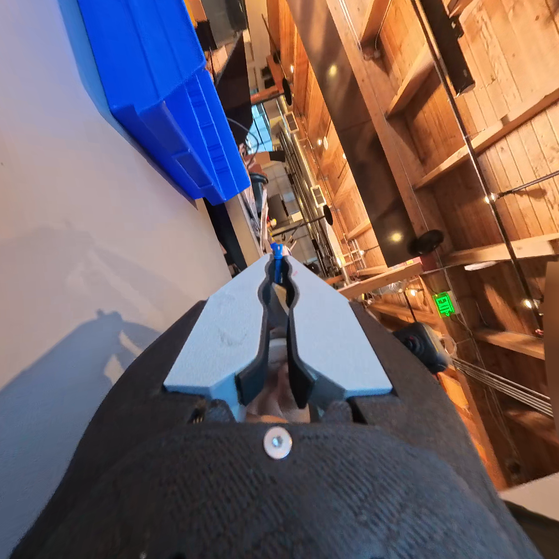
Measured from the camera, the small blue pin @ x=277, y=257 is 12.9 centimetres away.
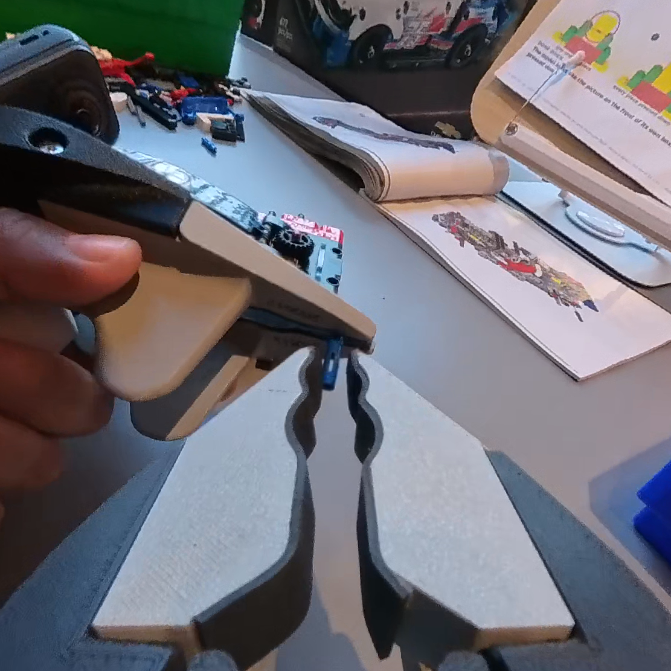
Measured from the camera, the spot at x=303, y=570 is 7.4 centimetres away.
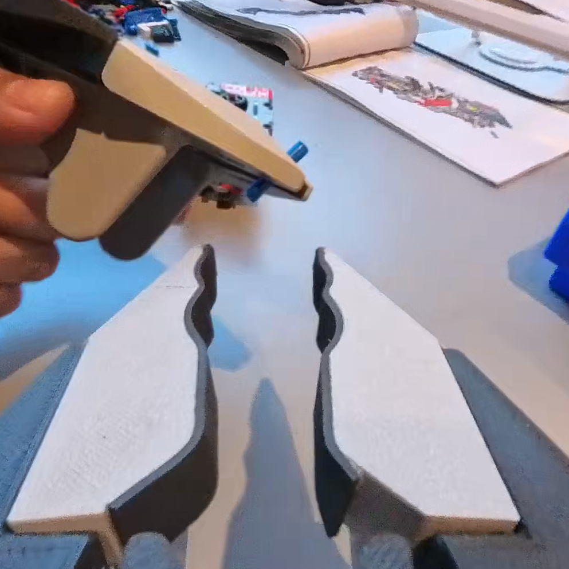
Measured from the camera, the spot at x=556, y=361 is 25.2 centimetres away.
